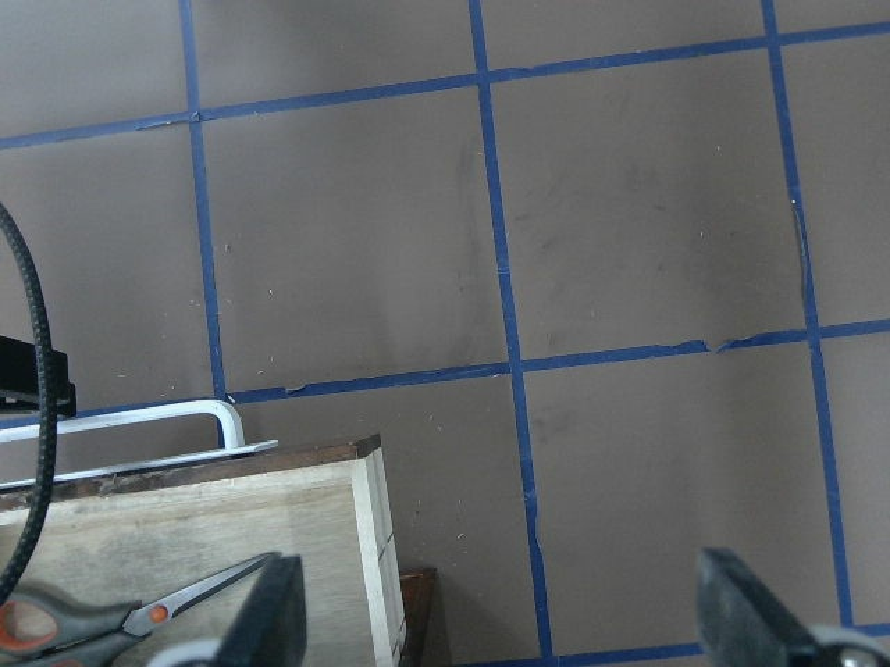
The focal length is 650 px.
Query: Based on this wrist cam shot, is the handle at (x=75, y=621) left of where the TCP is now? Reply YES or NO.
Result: YES
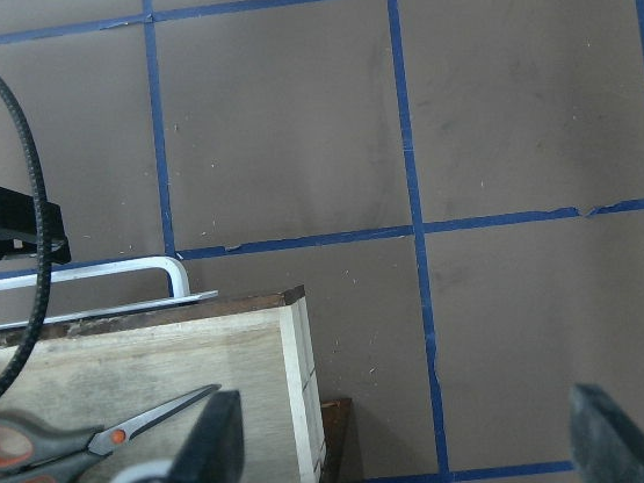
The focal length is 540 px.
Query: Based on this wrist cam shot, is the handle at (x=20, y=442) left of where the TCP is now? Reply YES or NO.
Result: YES
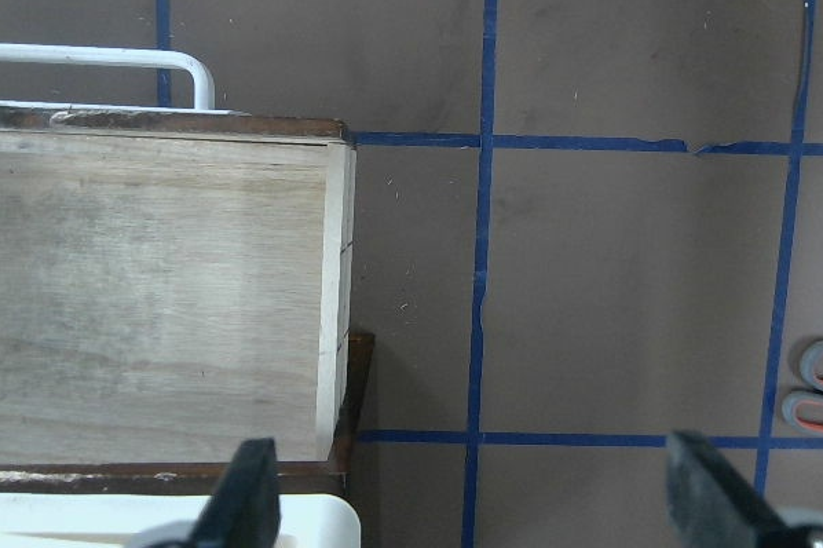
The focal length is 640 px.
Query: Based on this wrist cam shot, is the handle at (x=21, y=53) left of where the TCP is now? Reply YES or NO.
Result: YES
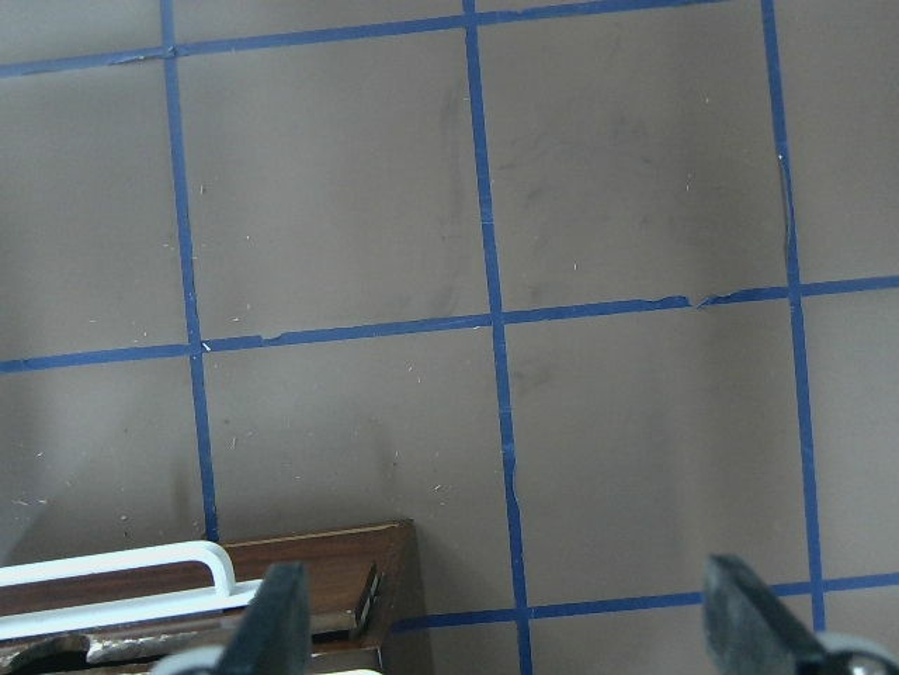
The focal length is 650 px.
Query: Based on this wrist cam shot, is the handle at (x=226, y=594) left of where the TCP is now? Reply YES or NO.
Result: YES
